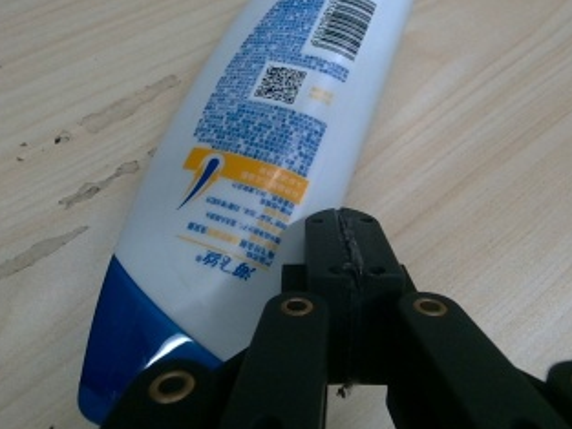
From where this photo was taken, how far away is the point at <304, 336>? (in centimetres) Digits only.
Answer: 6.3
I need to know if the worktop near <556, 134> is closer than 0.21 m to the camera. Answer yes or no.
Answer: yes
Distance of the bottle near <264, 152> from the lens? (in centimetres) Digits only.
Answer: 11.9
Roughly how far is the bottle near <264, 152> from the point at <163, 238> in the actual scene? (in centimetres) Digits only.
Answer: 3.8
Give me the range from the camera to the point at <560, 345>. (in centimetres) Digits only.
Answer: 13.1
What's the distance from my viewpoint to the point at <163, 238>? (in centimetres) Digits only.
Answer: 11.6
